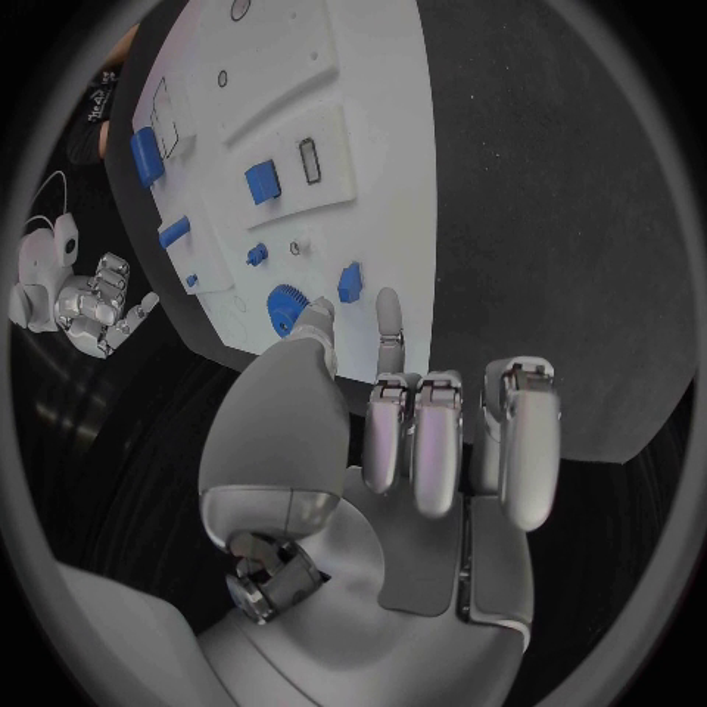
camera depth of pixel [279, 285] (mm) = 192
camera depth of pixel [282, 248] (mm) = 163
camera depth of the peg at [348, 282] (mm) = 137
